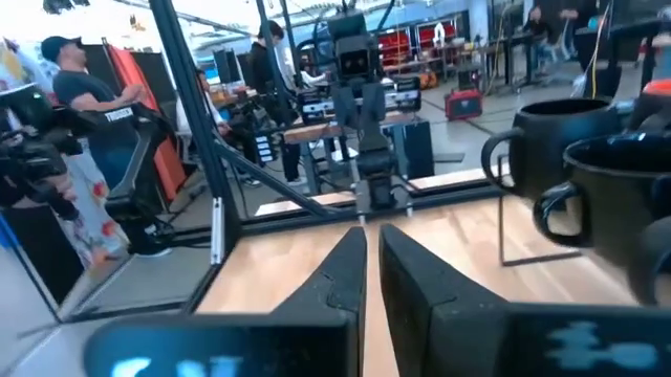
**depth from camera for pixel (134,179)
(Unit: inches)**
34 in

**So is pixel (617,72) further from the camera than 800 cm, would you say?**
No

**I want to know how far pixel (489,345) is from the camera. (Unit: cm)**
4 cm

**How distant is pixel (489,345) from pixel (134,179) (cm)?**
97 cm

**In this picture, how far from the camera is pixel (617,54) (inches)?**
129 in

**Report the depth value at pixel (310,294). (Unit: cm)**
6 cm

